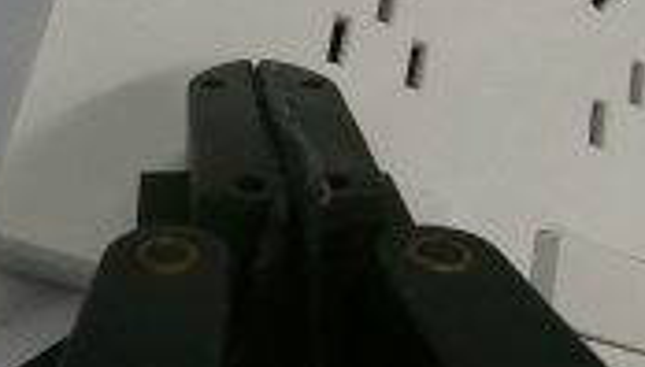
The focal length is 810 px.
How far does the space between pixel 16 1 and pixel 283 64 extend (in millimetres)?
57

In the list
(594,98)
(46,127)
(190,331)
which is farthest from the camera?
(594,98)

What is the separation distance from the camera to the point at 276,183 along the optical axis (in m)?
0.08

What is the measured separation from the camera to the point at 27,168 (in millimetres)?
103

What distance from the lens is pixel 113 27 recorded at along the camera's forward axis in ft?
0.36

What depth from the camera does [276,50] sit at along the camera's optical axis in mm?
119

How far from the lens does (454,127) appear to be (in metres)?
0.13

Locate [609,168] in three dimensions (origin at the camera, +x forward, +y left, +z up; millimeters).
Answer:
(134, -44, 3)

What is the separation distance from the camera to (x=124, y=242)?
7.3cm

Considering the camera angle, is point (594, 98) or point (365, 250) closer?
point (365, 250)

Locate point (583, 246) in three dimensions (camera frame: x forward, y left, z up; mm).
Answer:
(126, -38, -9)

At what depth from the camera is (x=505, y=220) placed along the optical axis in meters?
0.13

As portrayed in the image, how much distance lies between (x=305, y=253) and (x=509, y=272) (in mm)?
19

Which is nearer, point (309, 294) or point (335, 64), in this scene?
point (309, 294)

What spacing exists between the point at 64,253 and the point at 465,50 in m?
0.07

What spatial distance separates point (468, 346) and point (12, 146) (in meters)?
0.07

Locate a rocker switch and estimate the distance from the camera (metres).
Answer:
[617, 283], 0.127 metres

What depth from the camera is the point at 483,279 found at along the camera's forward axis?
0.241 ft
